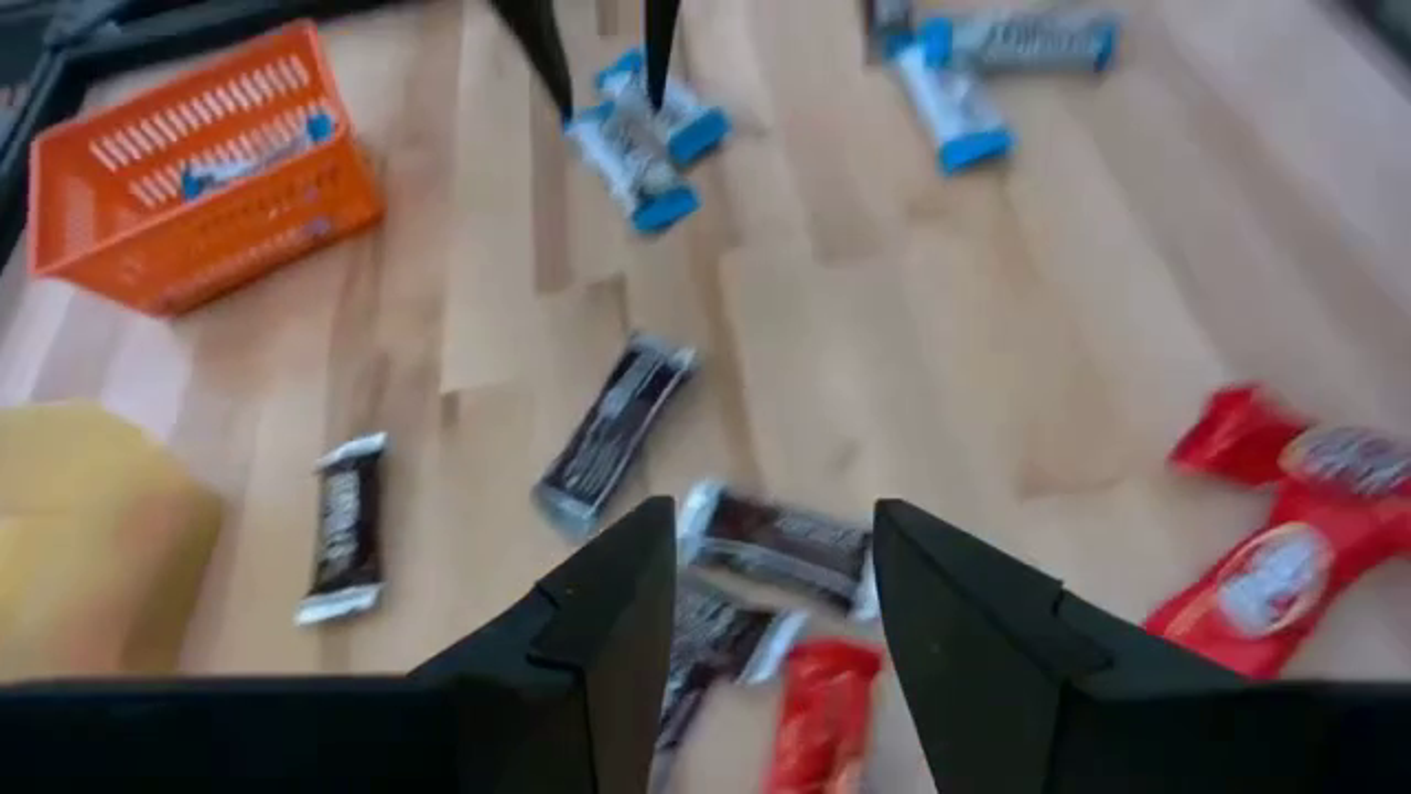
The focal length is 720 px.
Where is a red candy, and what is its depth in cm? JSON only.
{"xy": [830, 664], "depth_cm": 22.2}
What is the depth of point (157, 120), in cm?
37.9
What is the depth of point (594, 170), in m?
0.368
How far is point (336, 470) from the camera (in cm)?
28.9
